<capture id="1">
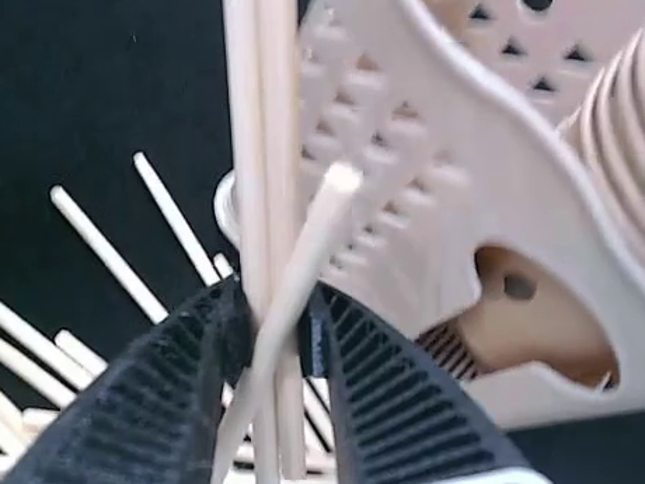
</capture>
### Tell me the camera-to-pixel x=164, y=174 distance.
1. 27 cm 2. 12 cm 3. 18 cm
1

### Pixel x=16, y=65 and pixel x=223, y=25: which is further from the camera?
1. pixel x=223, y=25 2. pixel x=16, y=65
1

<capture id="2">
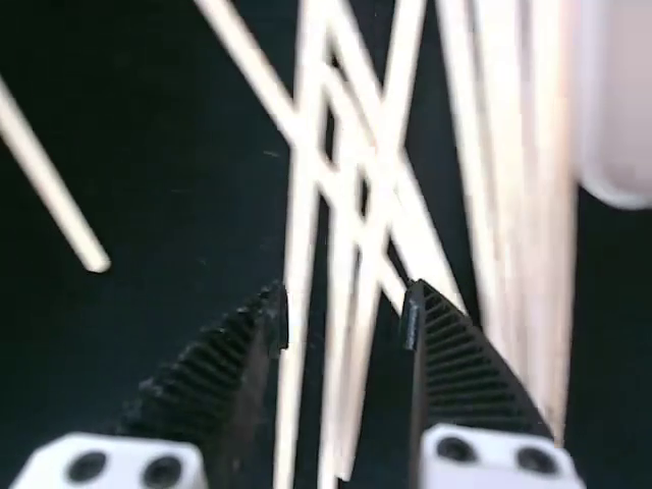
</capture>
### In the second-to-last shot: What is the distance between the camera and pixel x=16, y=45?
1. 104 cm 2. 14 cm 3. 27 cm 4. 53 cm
3

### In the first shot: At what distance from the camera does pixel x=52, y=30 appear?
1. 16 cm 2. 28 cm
2

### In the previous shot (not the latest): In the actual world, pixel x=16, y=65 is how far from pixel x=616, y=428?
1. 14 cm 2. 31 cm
2

